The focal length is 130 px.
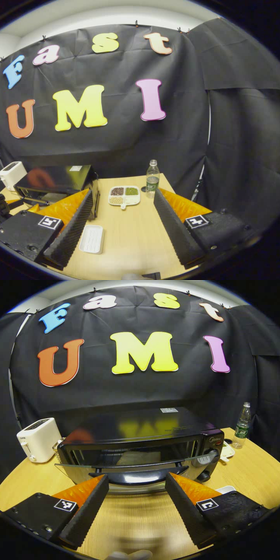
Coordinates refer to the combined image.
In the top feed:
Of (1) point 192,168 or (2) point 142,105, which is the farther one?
(1) point 192,168

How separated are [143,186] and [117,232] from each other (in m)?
0.347

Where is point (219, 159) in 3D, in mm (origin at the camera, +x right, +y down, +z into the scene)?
(563, 145, 741)

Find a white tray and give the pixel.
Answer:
(92, 238)

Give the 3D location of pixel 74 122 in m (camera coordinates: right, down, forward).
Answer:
(-0.390, -0.122, 0.678)

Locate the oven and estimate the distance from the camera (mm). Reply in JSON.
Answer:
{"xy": [58, 179], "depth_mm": 399}

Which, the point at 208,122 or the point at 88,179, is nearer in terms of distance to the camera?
the point at 88,179

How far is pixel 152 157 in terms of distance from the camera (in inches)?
31.96

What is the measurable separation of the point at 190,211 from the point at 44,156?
0.863m

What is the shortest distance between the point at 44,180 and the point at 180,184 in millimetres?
944

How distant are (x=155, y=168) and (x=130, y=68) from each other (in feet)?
2.209

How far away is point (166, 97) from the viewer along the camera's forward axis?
737 millimetres

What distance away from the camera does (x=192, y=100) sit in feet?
2.502

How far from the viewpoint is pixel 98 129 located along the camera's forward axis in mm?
712

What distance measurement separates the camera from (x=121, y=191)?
1.943 feet

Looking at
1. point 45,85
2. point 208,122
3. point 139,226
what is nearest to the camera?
point 139,226

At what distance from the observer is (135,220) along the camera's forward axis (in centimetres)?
42.0

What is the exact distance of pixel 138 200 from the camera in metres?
0.530

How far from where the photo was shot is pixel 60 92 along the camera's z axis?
62.3 centimetres
